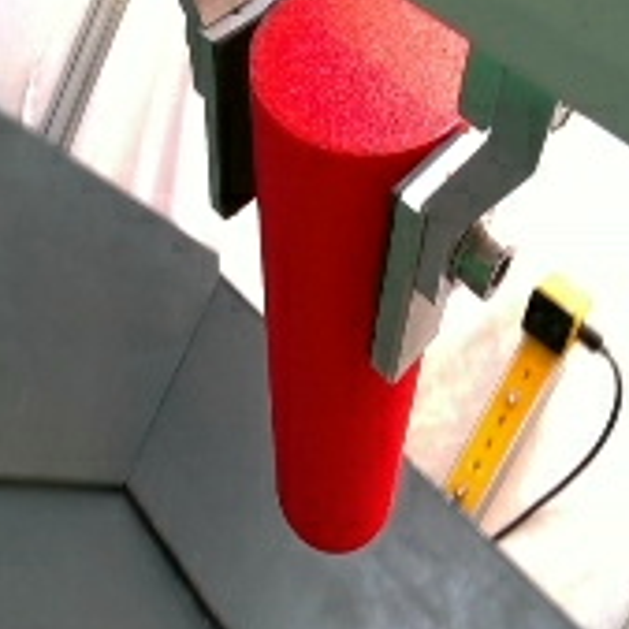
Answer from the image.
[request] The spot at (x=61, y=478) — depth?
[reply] approx. 42.7 centimetres
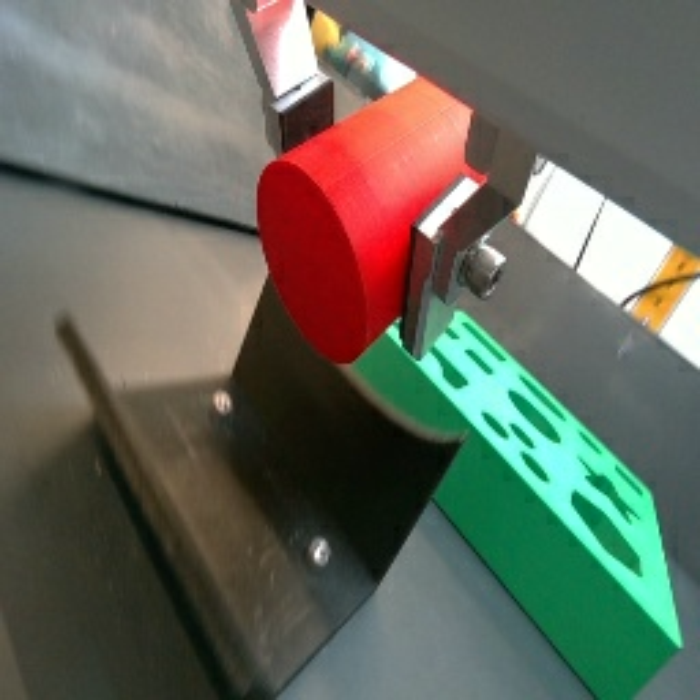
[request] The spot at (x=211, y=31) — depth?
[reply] approx. 42.8 centimetres
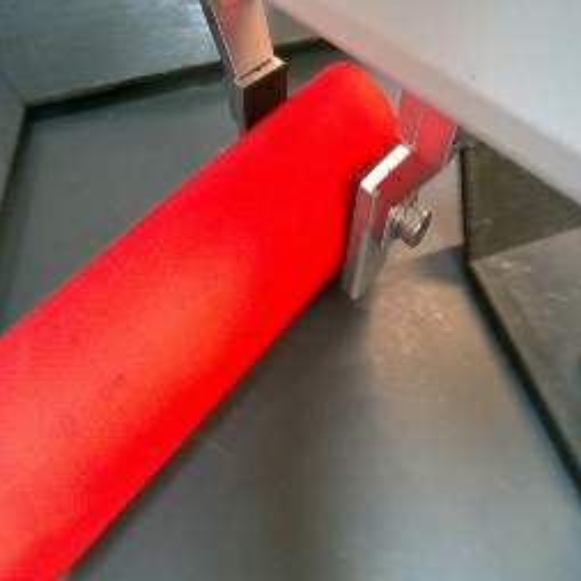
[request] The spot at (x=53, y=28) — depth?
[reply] approx. 20.8 centimetres
